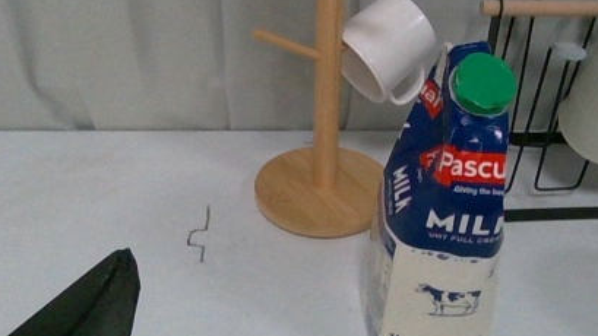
The milk near [443, 214] - right of the hand or not?
A: Yes
B: No
A
Depth of the milk near [443, 214] from the viewer?
A: 5.9 inches
B: 16.7 inches
C: 8.3 inches
D: 11.8 inches
D
